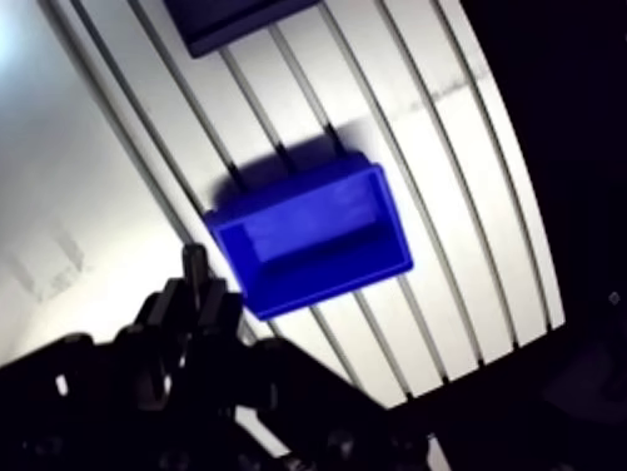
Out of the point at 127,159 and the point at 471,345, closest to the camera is the point at 127,159.
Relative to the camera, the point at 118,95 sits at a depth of 0.426 m.
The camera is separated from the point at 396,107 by 0.445 m.
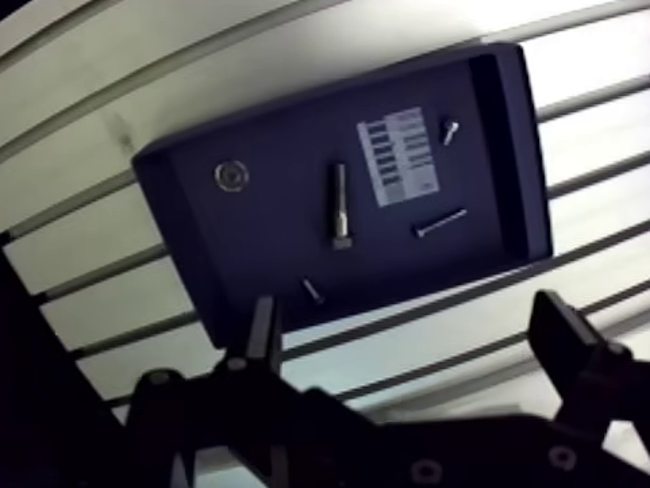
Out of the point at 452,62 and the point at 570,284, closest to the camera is the point at 452,62.
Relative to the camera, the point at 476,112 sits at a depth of 0.272 m.
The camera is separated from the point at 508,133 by 0.260 m.
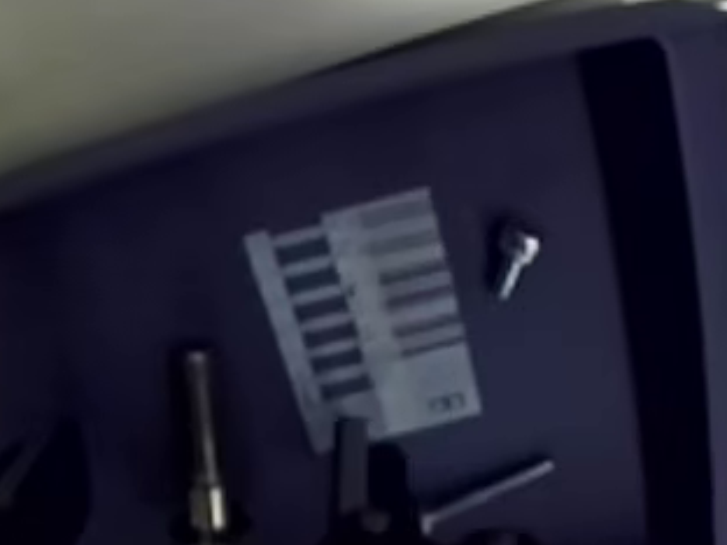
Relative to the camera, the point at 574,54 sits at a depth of 0.155 m.
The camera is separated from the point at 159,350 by 0.175 m.
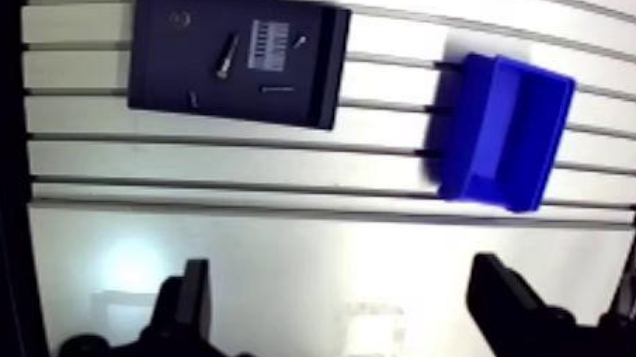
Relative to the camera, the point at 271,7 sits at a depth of 0.522 m.
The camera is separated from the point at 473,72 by 0.550 m.
